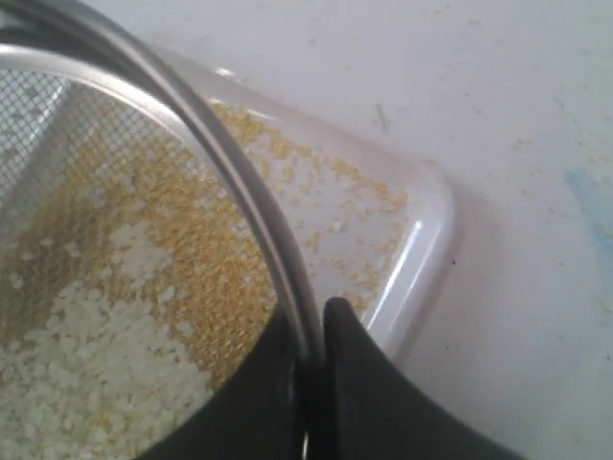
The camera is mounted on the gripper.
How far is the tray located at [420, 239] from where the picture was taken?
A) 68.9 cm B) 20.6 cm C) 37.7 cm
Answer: B
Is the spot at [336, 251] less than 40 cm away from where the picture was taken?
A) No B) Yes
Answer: B
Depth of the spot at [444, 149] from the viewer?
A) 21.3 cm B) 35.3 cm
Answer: A
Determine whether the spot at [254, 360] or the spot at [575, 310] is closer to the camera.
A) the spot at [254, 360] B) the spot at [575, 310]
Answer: A
